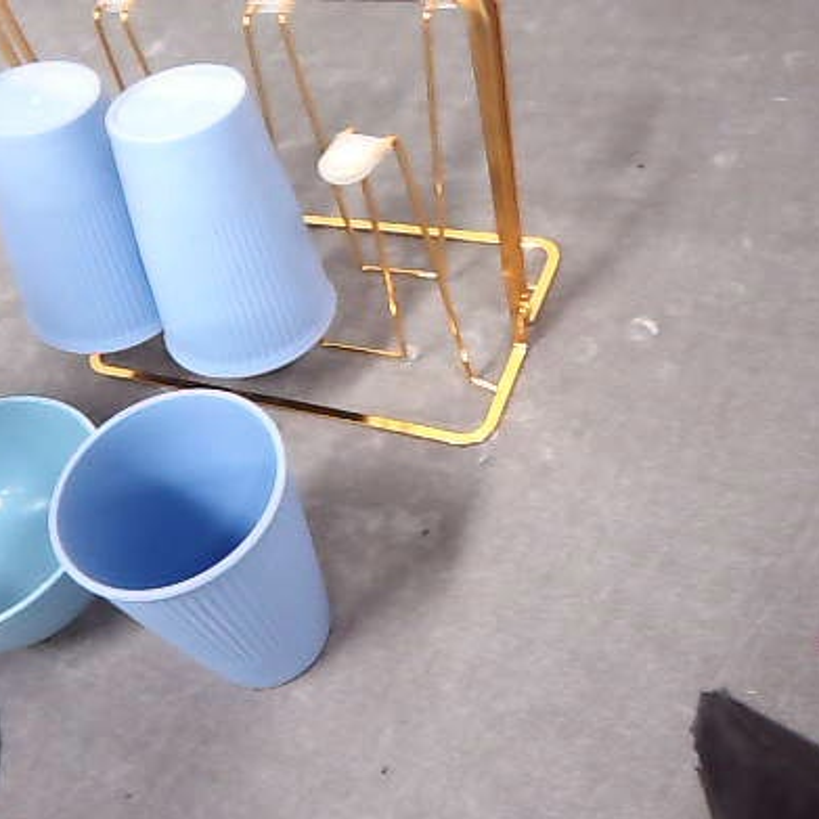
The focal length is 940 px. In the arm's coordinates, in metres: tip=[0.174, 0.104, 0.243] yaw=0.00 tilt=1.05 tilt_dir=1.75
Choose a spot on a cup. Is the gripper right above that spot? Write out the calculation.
Cup: at (193, 535)
Spot straight below the gripper: below the picture
Gap right in the picture ~ -0.112 m
Gap up in the picture ~ 0.164 m
Picture right, in the arm's axes = (cos(yaw), sin(yaw)) = (cos(0.00), sin(0.00)) = (1.000, 0.000)
Picture up, in the arm's axes = (-sin(yaw), cos(yaw)) = (0.000, 1.000)
Move = gap right * picture right + gap up * picture up = -0.112 * (1.000, 0.000) + 0.164 * (0.000, 1.000) = (-0.112, 0.164) m
Goal = tip + move = (0.174, 0.104) + (-0.112, 0.164) = (0.062, 0.268) m
Distance to move = sqrt((-0.112)**2 + 0.164**2) = 0.199 m
Lined up (within 0.02 m)? 0.199 >= 0.02, so no
